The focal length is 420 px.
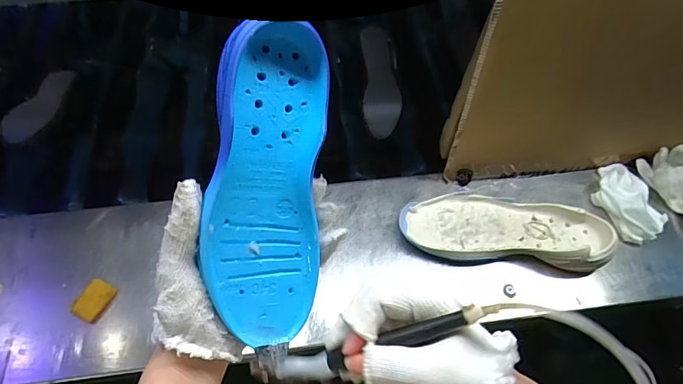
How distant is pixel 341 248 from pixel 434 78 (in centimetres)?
45.8

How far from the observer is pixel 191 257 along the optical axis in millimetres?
297

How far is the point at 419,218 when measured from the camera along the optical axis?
0.606 meters

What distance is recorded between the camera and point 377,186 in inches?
25.94

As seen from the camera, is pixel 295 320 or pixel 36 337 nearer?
pixel 295 320

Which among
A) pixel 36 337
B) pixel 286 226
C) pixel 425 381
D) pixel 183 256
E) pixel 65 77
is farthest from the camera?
pixel 65 77

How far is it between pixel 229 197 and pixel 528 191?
51.6cm

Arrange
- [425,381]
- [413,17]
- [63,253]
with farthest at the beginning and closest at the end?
[413,17] → [63,253] → [425,381]

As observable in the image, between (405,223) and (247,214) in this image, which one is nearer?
(247,214)

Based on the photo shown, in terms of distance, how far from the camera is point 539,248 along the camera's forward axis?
574mm

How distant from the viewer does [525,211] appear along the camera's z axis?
612 mm

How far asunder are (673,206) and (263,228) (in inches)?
25.29

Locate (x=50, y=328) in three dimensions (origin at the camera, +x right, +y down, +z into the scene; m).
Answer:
(-0.373, 0.176, 0.539)

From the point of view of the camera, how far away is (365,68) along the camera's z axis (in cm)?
79.1

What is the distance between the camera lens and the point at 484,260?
58.0 centimetres

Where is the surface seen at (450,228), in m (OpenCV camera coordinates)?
(0.154, 0.051, 0.597)

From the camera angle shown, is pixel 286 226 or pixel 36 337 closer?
pixel 286 226

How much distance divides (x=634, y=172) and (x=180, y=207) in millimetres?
686

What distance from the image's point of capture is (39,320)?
0.544 m

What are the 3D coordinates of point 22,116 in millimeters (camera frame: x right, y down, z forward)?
(-514, -123, 678)

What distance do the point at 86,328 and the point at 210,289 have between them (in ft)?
1.128

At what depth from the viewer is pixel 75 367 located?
519 mm

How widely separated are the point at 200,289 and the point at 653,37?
2.000 feet
